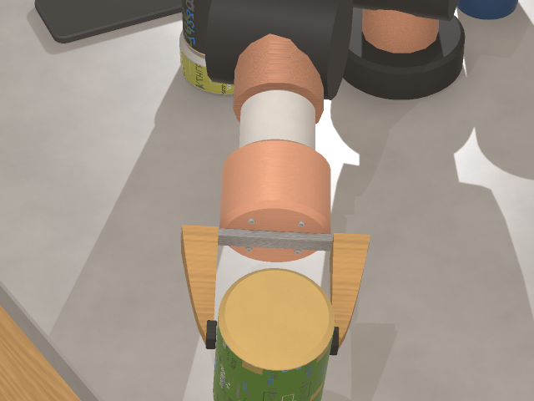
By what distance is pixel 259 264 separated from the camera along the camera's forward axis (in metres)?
1.330

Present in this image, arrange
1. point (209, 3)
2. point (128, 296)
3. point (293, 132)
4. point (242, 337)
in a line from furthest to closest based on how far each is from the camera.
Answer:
1. point (209, 3)
2. point (128, 296)
3. point (293, 132)
4. point (242, 337)

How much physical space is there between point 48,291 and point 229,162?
7.78 inches

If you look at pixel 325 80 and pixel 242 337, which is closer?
pixel 242 337

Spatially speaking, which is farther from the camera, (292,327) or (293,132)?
(293,132)

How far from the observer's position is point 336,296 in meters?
1.164

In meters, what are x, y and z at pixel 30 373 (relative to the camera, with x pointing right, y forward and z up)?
(-0.300, 2.208, -0.218)

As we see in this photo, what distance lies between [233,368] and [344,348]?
7.09 inches

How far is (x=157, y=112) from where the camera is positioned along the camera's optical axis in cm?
146.7

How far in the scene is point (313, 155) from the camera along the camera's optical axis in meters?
1.198

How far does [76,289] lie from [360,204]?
236 millimetres

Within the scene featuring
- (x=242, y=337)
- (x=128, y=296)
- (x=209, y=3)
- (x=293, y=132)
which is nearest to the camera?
(x=242, y=337)

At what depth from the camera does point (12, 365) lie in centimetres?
221.7

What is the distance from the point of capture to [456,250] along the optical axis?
134.0 centimetres

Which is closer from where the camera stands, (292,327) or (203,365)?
(292,327)

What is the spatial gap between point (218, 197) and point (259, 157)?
0.204 metres

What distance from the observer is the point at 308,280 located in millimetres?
1114

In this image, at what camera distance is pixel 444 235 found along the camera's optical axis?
1.352 metres

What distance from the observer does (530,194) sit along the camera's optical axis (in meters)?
1.386

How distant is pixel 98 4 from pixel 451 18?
33.0cm

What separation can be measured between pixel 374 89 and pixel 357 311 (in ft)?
0.822

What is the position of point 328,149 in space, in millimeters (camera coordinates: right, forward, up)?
(50, 1429, 41)

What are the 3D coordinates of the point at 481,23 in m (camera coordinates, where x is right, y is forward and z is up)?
(0.192, 1.555, 0.158)
